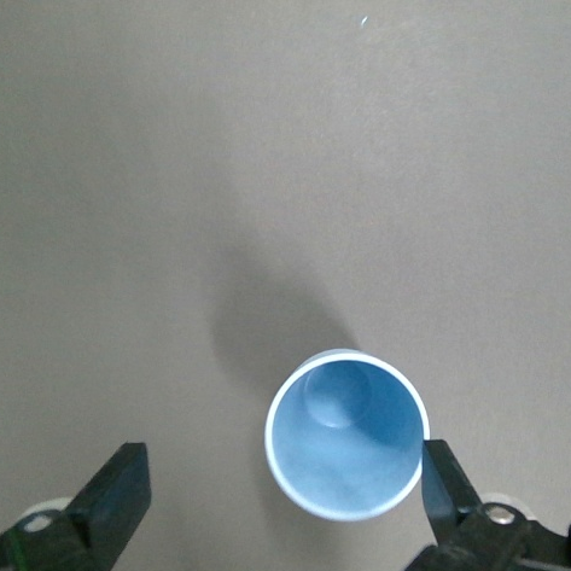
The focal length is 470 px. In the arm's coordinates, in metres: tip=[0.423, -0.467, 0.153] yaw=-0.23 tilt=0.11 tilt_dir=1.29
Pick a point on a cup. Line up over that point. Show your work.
Cup: pixel (345, 435)
Going straight down, the gripper lands at: (300, 393)
Offset right in the image ≈ 0.030 m
Offset up in the image ≈ -0.026 m
Image right, in the arm's axes = (cos(yaw), sin(yaw)) = (cos(-0.23), sin(-0.23)) = (0.974, -0.228)
Image up, in the arm's axes = (-sin(yaw), cos(yaw)) = (0.228, 0.974)
Move = offset right · image right + offset up · image up = 0.030 · (0.974, -0.228) + (-0.026) · (0.228, 0.974) = (0.023, -0.032) m
Target = tip + move = (0.423, -0.467) + (0.023, -0.032) = (0.446, -0.499) m
Distance to move = √(0.023² + (-0.032)²) = 0.039 m
Lined up already (within 0.02 m)? 0.039 ≥ 0.02, so no
